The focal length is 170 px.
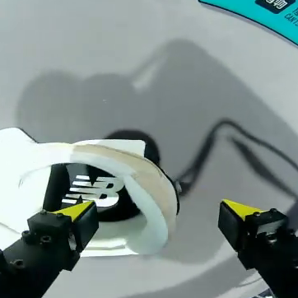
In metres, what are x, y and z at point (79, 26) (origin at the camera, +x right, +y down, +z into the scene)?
(-0.093, -0.156, 0.172)

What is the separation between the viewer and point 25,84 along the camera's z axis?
0.548ft

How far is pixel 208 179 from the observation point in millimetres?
208

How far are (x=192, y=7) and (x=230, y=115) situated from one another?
173 mm

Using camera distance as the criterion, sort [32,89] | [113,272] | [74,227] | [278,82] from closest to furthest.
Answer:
[74,227]
[32,89]
[113,272]
[278,82]

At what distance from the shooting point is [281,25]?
18.8 centimetres

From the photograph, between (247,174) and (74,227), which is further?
(247,174)

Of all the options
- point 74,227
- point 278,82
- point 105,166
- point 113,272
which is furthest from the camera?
point 278,82

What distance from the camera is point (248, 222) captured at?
69 mm

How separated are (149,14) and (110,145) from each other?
0.592 ft

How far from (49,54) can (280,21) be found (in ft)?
1.234

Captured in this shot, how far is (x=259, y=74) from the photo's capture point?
8.35 inches

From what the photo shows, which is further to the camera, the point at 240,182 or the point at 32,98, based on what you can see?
the point at 240,182

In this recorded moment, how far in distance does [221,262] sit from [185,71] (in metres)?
0.291

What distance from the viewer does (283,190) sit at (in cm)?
23.3

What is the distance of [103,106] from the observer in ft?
0.606

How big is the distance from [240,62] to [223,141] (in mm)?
121

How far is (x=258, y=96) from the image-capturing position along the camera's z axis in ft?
0.700

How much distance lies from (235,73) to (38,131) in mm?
266

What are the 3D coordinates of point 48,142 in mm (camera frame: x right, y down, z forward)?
(-117, -6, 178)

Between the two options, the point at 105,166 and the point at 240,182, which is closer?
the point at 105,166

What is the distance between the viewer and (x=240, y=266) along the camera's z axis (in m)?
0.230

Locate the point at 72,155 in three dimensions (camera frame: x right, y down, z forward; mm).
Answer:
(-50, 5, 106)
